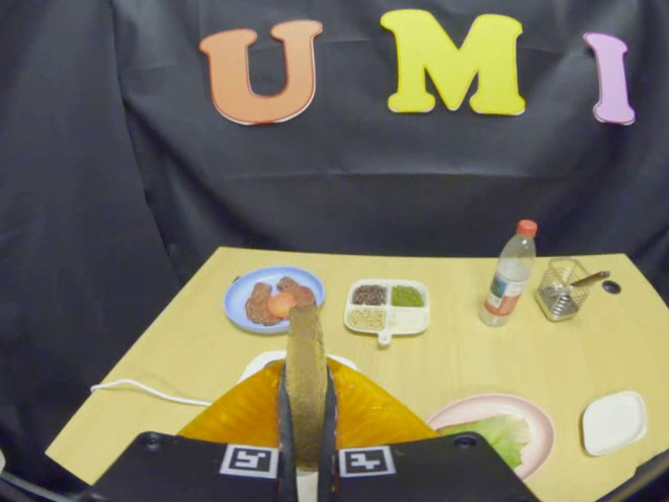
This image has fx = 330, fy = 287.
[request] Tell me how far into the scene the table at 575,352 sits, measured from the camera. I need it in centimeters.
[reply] About 45.7 cm from the camera.
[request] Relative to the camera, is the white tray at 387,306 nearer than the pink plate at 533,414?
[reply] No
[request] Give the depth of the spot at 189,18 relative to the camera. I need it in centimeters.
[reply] Around 58.2 cm.
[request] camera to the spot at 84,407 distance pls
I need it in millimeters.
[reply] I'd say 357 mm.
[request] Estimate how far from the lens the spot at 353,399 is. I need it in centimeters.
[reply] Roughly 10.9 cm from the viewpoint.
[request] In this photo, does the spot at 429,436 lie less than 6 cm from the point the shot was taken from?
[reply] No
